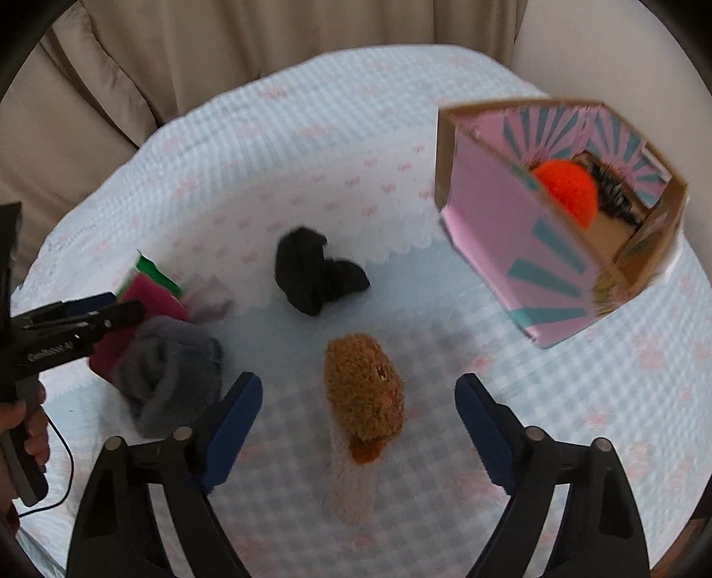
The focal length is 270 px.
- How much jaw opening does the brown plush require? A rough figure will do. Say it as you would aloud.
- Four centimetres
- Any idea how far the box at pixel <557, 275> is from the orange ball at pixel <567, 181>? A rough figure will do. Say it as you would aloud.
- Eleven centimetres
